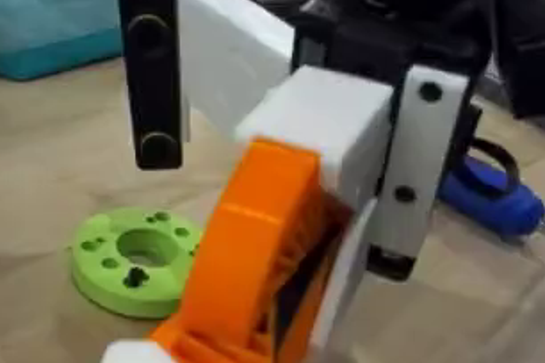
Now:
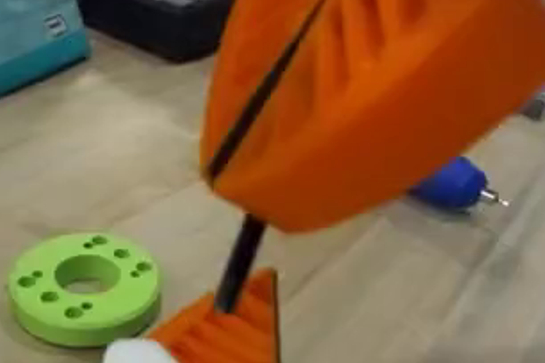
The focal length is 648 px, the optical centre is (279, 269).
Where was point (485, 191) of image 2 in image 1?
[543, 221]
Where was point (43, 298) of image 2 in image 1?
[104, 264]
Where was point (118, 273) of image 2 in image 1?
[177, 250]
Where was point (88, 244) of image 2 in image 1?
[150, 219]
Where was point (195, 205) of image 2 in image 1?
hidden
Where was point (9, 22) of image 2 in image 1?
out of view
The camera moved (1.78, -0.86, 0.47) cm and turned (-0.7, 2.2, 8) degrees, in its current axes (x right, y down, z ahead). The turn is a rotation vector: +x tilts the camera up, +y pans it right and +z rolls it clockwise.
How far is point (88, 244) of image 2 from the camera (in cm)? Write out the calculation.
In image 1: (150, 219)
Lens distortion: small
Corrected for the turn = (150, 219) rotated by (0.7, -2.2, -8) degrees = (118, 231)
Disparity in x = 118 − 88 = 30 px
Pixels from centre = 118 − 279 = -161 px
Depth = (focal length × move right − pixels from centre × move ahead) / disparity = (648 × 1.78 − (-161) × 0.47) / 30 = (1153.44 − (-75.67)) / 30 = 1229.11 / 30 = 41.0 cm
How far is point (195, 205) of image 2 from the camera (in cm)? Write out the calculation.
In image 1: hidden, so can't triangulate
Estimated depth ≈ 50.5 cm
